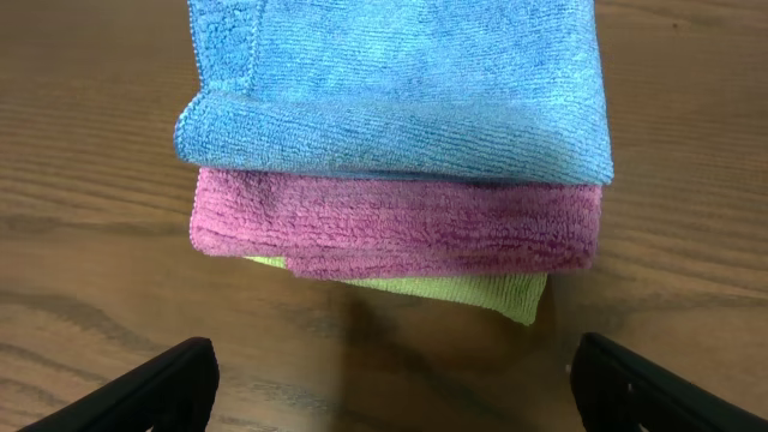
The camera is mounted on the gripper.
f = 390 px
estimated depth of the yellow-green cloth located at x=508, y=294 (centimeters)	16.1
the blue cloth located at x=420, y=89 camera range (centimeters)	14.2
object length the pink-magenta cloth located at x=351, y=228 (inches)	6.0
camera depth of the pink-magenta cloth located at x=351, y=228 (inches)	5.7
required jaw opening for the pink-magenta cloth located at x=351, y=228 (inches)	1.5
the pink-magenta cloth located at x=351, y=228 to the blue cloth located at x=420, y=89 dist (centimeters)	5.7
